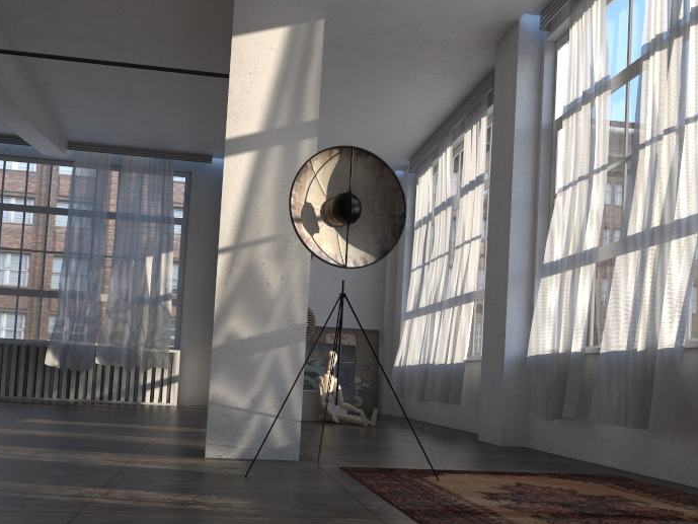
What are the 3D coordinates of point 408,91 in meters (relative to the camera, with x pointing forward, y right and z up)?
(10.78, 0.71, 2.01)

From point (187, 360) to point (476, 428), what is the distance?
5.96m

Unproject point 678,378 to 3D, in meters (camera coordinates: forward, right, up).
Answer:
(5.07, 1.91, -0.67)

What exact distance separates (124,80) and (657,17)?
6933mm

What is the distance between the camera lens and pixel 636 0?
6.80 m

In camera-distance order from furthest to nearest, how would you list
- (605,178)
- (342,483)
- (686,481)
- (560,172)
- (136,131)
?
(136,131) > (560,172) > (605,178) > (686,481) > (342,483)

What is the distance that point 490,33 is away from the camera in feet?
29.1

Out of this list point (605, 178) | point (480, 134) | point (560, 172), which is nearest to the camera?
point (605, 178)

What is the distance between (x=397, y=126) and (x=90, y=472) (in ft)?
27.8

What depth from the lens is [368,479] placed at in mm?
4695

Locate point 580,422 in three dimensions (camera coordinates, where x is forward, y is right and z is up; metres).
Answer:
(6.83, 1.80, -1.24)

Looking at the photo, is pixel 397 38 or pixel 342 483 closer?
pixel 342 483

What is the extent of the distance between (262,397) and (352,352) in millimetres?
9041

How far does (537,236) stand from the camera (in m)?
8.18

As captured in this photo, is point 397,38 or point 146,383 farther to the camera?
point 146,383

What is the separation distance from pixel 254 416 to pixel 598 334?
2.88 meters

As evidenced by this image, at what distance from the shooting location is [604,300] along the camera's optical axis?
6881mm

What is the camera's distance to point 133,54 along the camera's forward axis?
1017 centimetres

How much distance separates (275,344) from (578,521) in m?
2.68

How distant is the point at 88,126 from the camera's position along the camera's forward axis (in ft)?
43.5

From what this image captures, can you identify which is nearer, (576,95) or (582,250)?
(582,250)

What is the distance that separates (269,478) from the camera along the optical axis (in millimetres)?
4572

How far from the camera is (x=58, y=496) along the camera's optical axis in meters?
3.63
